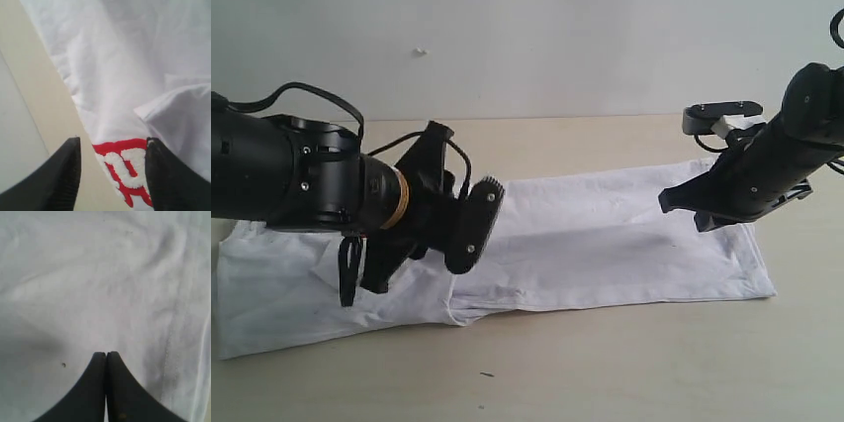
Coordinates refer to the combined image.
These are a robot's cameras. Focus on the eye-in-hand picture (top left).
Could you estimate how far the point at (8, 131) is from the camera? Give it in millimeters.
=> I'd estimate 417 millimeters.
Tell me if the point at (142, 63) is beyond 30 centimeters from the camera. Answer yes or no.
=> No.
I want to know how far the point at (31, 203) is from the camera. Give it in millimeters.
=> It's about 63 millimeters away.
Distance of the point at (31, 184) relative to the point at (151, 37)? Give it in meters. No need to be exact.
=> I get 0.14 meters.
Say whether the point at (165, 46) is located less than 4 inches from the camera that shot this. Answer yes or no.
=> No.
